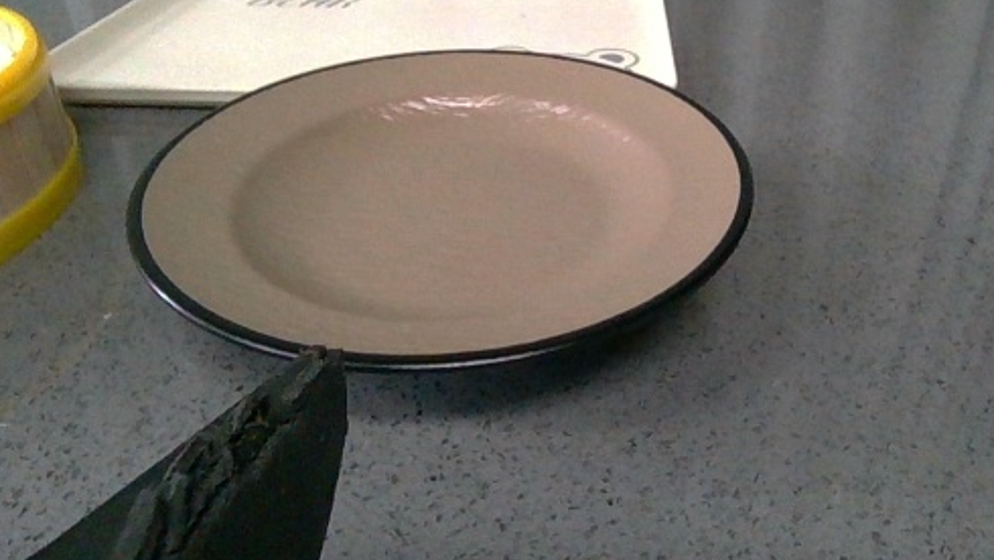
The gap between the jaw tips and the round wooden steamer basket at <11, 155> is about 34 cm.
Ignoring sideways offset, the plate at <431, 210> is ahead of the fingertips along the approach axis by 21 cm.
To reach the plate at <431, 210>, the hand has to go left.
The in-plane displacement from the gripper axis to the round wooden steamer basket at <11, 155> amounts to 25 cm to the left and 8 cm down.
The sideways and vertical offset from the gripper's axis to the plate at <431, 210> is 8 cm to the left and 11 cm down.
